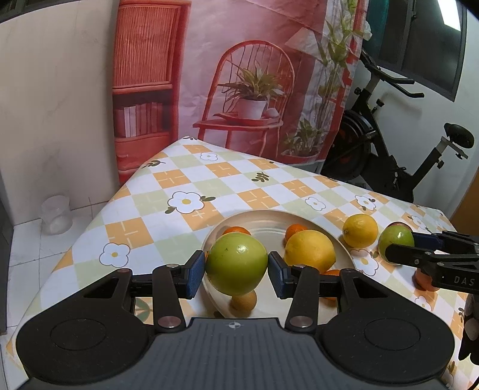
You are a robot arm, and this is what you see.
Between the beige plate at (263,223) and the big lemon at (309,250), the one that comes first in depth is the big lemon.
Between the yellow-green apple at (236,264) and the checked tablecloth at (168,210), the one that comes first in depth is the yellow-green apple.
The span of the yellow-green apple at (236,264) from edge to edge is 3.8cm.
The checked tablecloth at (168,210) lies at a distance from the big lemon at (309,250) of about 20.2cm.
